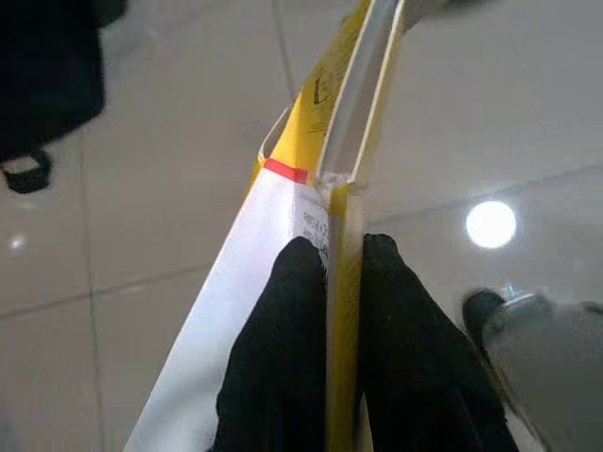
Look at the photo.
Along the optical axis, the surface at (456, 204) is offset behind the surface at (376, 284) by 21 inches.
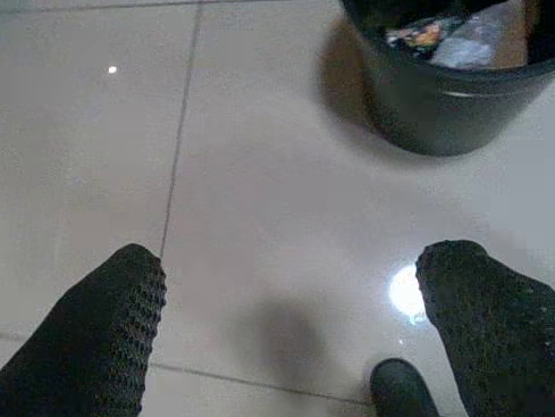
Along the optical axis, the surface at (148, 217) is offset behind the surface at (548, 367) by 23 inches.
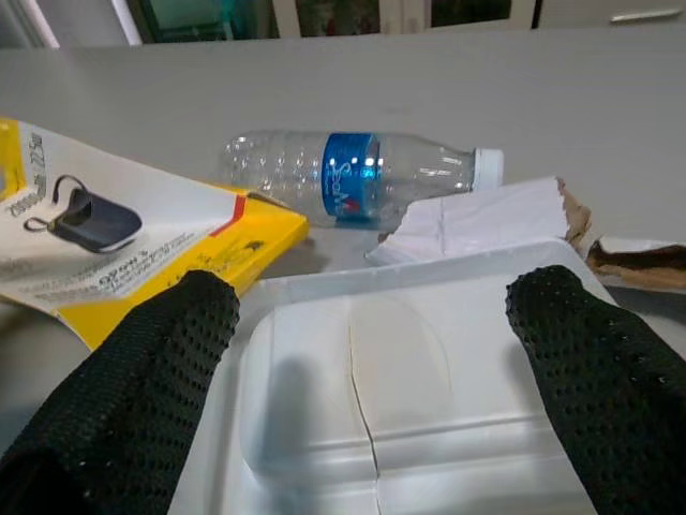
Along the optical axis, the surface at (457, 155) is offset behind the surface at (364, 305) by 2 inches.
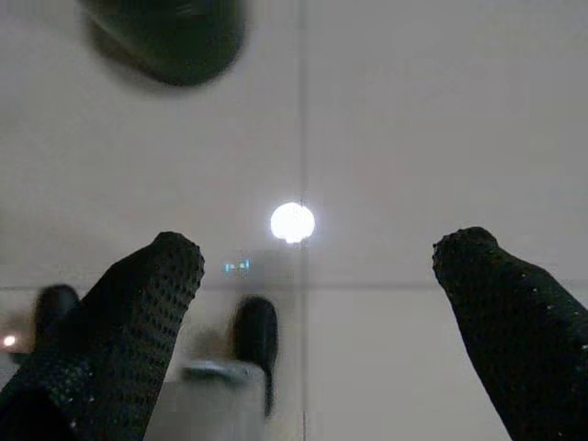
Along the optical axis, the surface at (294, 45) is offset behind the surface at (117, 363) by 22 inches.
